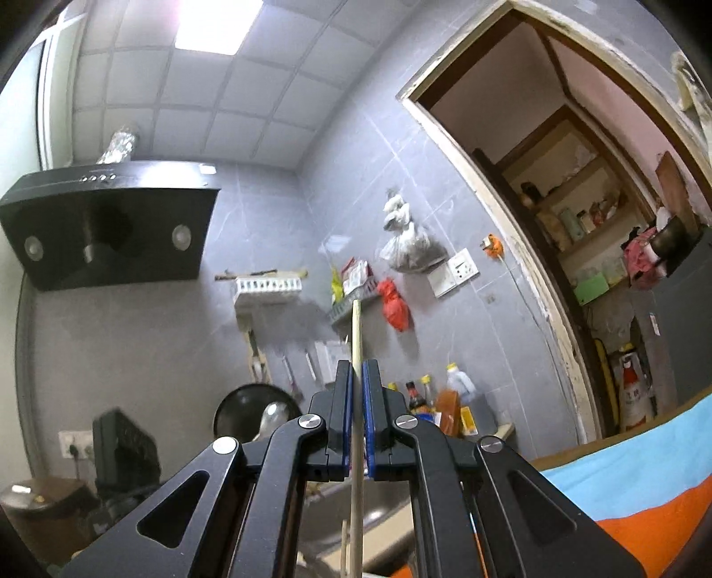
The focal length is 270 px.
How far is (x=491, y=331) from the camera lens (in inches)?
28.52

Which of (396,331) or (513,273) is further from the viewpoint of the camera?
(396,331)

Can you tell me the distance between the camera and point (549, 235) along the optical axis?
1532 millimetres

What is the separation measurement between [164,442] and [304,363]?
0.594m

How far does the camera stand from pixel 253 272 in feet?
3.494

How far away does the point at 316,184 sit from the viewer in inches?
54.48

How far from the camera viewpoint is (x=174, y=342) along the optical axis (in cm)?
76.1

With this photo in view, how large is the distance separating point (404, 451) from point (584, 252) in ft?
6.828

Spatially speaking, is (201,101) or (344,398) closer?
(344,398)

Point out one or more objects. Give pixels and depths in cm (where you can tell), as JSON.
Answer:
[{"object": "blue-and-orange cloth", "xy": [645, 485]}, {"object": "chopstick", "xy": [356, 328]}, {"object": "wall rack", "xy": [269, 284], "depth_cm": 93.7}]

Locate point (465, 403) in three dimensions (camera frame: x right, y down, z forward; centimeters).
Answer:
(32.0, 30.4, 69.6)

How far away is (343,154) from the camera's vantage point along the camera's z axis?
1191mm

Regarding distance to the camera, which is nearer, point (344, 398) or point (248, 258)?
point (344, 398)

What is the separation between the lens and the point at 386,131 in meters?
0.971

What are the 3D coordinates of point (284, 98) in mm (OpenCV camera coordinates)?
(-340, -975, 1050)

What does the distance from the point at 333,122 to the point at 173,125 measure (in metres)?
0.837

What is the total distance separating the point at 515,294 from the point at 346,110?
1.154 m

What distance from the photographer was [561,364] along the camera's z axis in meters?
0.561
